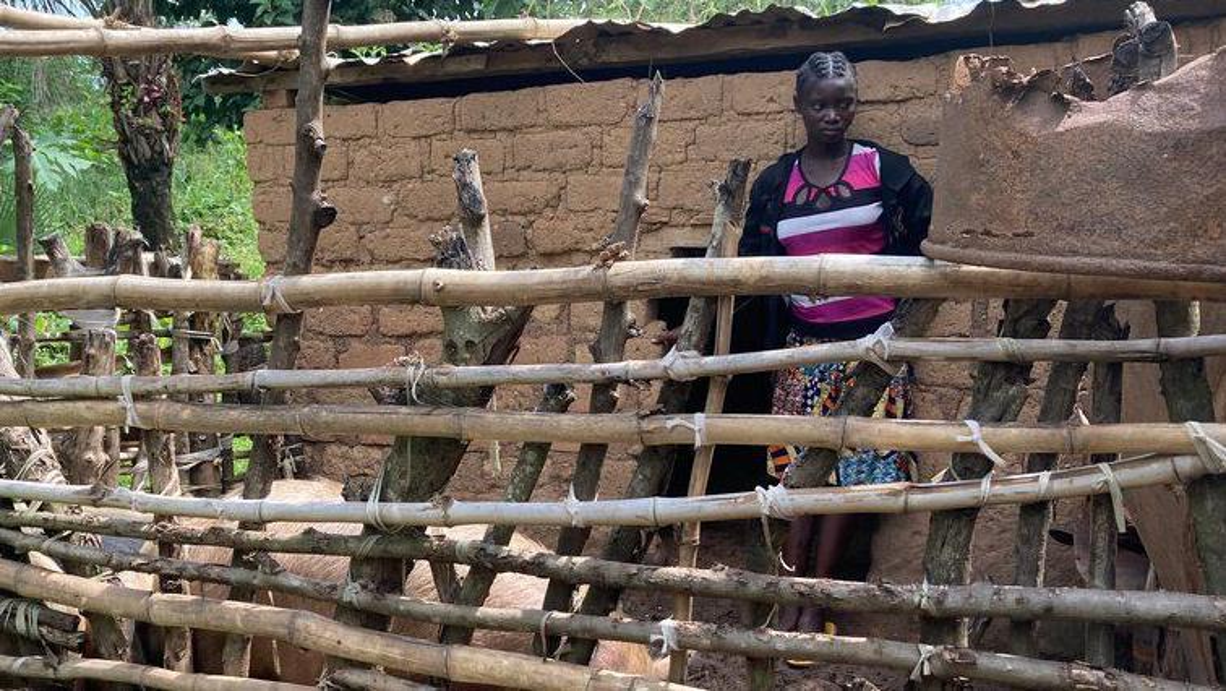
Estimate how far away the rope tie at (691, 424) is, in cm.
279.5
